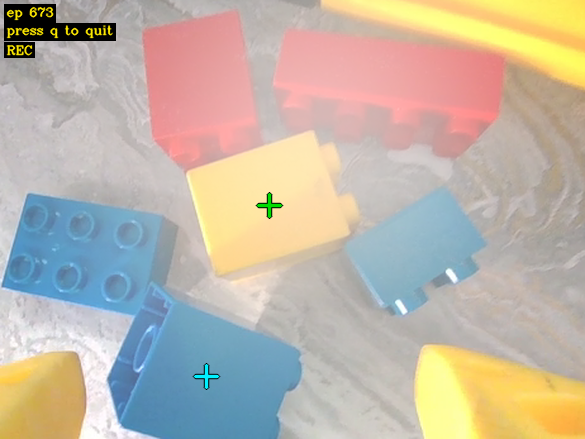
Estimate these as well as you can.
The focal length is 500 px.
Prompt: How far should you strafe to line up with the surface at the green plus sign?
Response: 0.6cm to the right

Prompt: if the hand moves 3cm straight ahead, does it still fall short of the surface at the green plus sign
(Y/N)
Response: Y

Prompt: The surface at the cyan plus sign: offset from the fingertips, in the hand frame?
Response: 1.1cm to the left, 2.1cm down and 2.0cm forward

